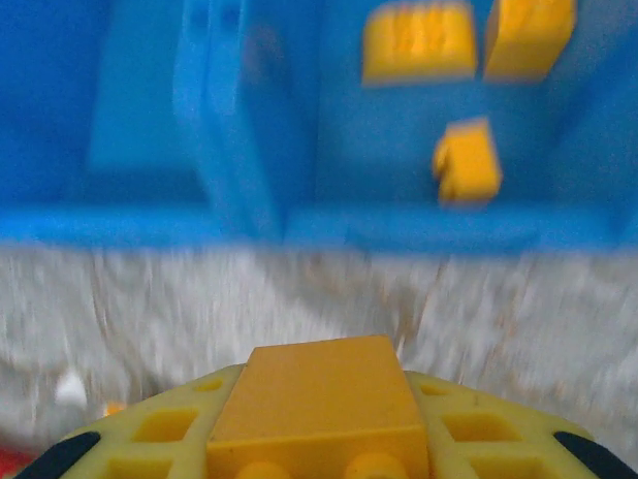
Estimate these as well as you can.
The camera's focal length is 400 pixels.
What's the distance to the spot at pixel (589, 72) from the camera position?
[A] 0.104 metres
[B] 0.166 metres
[C] 0.040 metres
[D] 0.065 metres
[B]
What's the distance to the spot at pixel (149, 336) from the camera position?
[A] 0.075 metres
[B] 0.133 metres
[C] 0.236 metres
[C]
What's the distance to the spot at pixel (169, 134) from the camera position?
[A] 0.119 metres
[B] 0.254 metres
[C] 0.541 metres
[B]
